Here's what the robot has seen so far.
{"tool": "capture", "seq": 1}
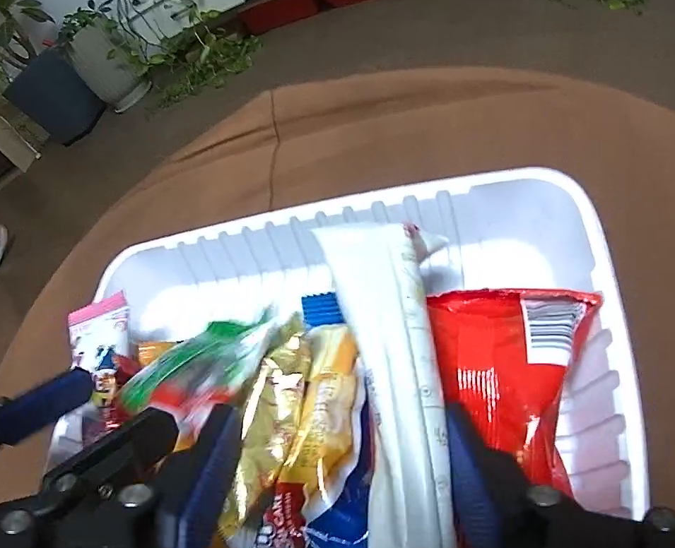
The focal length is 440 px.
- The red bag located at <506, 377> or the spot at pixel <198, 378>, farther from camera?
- the spot at pixel <198, 378>
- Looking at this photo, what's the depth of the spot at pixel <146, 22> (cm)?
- about 155.1 cm
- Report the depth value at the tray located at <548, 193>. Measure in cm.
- about 18.0 cm
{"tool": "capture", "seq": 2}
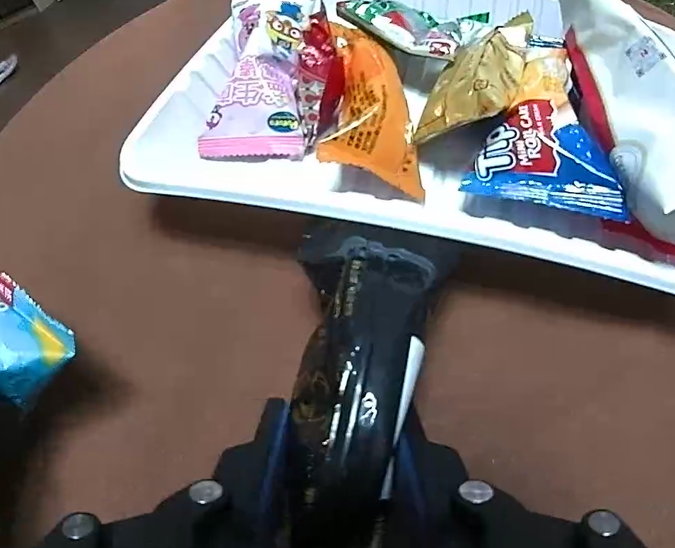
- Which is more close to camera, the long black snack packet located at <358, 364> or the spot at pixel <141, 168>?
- the long black snack packet located at <358, 364>
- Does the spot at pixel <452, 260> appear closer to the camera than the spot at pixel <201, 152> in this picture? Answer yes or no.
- yes
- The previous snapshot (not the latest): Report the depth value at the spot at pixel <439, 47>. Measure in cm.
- about 121.4 cm
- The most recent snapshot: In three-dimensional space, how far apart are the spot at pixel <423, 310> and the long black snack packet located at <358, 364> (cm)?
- about 2.6 cm
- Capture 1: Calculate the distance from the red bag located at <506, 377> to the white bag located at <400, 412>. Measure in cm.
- about 4.1 cm
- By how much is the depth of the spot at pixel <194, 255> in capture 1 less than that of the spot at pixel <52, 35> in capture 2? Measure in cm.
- 133.4 cm
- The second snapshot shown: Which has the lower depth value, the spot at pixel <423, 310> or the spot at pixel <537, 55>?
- the spot at pixel <423, 310>
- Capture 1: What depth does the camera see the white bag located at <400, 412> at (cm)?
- about 11.3 cm
